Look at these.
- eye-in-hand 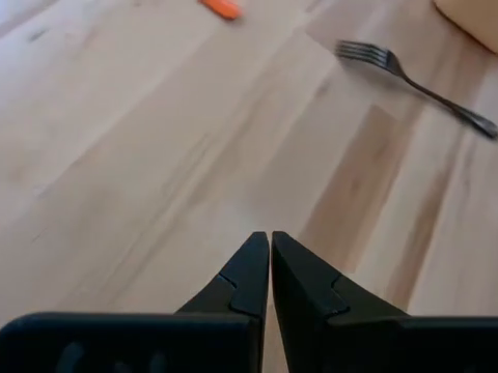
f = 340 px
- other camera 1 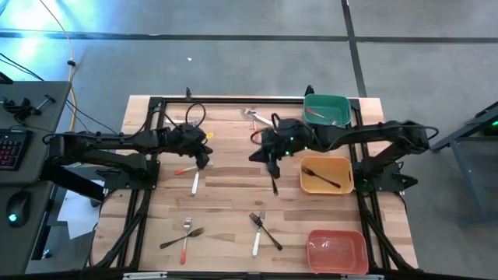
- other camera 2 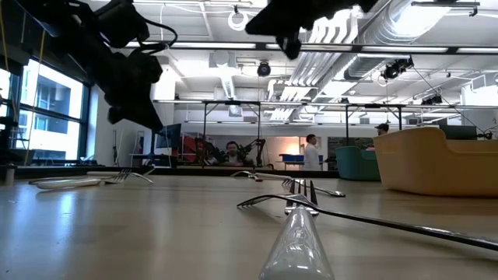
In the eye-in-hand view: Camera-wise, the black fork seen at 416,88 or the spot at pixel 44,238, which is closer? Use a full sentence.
Of the spot at pixel 44,238 and the black fork seen at 416,88, the one nearer the lens is the spot at pixel 44,238.
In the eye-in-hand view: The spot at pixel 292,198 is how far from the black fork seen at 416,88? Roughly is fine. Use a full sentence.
The 3D distance between the black fork seen at 416,88 and the spot at pixel 292,198 comes to 7 inches.
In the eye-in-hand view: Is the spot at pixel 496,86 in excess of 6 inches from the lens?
Yes
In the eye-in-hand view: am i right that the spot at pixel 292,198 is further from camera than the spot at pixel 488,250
No
